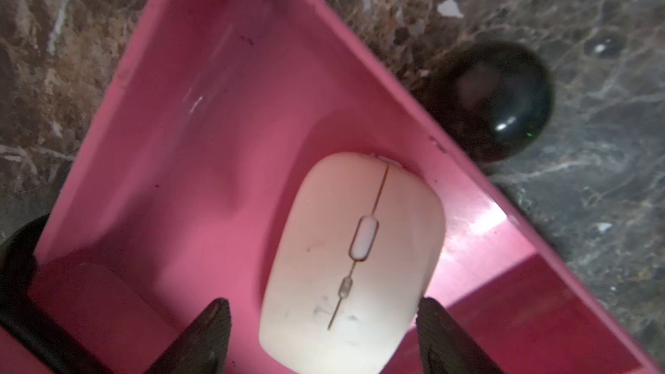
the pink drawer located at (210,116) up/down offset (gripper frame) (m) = up: 0.053
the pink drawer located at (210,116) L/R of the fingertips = left
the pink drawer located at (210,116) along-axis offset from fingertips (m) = 0.050
